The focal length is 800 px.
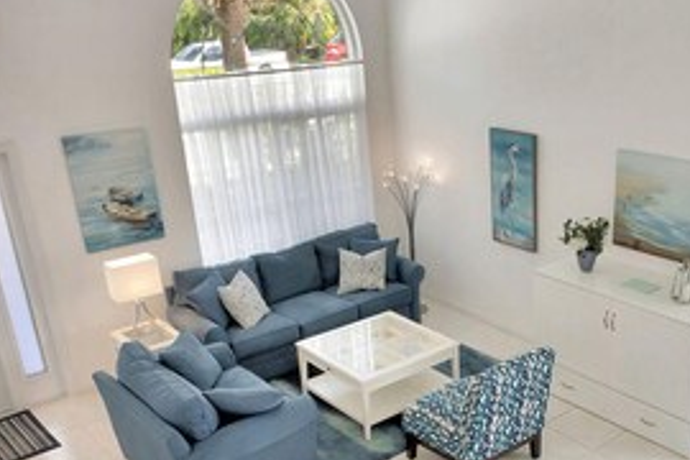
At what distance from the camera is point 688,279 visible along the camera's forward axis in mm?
5355

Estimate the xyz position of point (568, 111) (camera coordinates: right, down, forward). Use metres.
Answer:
(1.85, -0.98, 6.41)

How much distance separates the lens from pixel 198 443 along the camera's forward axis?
5114 millimetres

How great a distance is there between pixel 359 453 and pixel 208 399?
4.20ft

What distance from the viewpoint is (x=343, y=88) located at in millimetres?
8157

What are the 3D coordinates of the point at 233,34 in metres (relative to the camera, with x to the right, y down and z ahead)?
(-0.93, -1.74, 7.67)

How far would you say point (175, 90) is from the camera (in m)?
7.28

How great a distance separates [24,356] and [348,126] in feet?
11.7

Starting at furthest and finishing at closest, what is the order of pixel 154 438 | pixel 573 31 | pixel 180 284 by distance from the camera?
pixel 180 284 > pixel 573 31 > pixel 154 438

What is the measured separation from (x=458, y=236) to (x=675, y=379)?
313 centimetres

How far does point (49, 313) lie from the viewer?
709 centimetres

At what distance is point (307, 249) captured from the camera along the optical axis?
26.0 feet

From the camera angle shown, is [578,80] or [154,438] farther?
[578,80]

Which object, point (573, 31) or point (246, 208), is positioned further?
point (246, 208)

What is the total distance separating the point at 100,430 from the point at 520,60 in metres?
4.57

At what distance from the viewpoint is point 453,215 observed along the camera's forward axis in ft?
26.3

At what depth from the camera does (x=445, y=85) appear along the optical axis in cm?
767

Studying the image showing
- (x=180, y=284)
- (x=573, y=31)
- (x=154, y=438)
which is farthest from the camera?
(x=180, y=284)

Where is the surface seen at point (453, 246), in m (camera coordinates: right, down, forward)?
(1.14, 0.18, 8.13)

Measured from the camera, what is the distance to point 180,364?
567 cm

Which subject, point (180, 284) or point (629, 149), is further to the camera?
point (180, 284)

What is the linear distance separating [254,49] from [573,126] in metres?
3.11

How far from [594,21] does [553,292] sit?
2137mm
